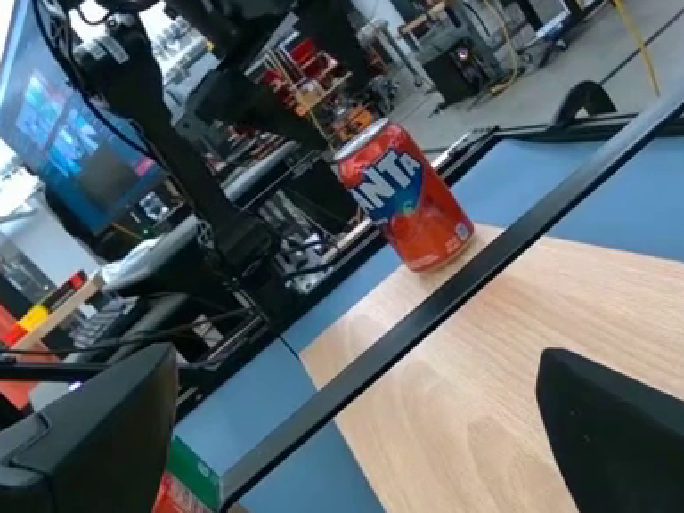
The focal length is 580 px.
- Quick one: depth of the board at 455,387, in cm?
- Maybe 30.8 cm.
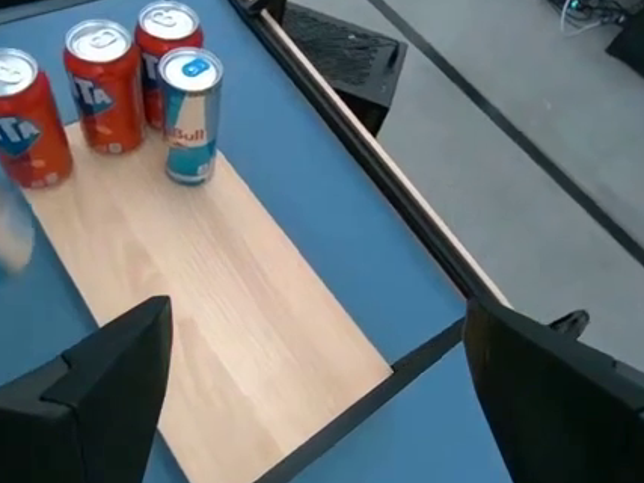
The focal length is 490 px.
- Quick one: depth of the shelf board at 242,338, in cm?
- Maybe 43.3 cm.
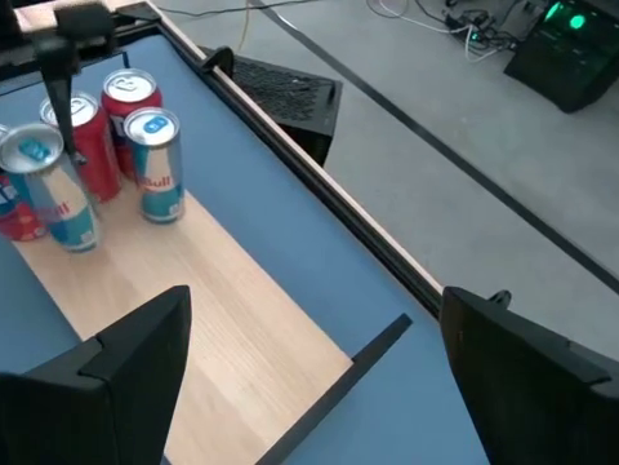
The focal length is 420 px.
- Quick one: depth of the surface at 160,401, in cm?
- Maybe 8.2 cm.
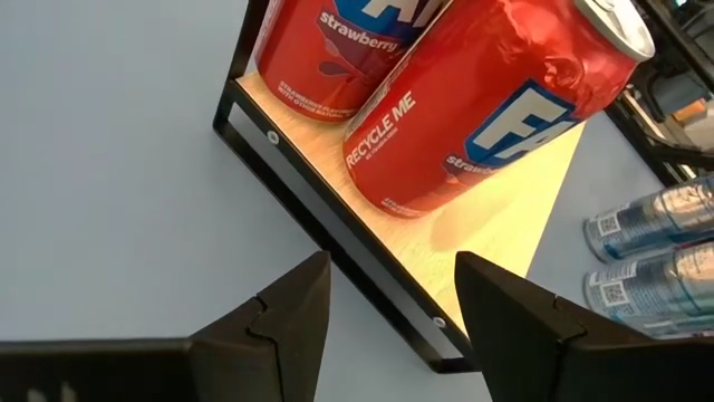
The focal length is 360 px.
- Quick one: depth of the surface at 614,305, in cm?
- Maybe 32.1 cm.
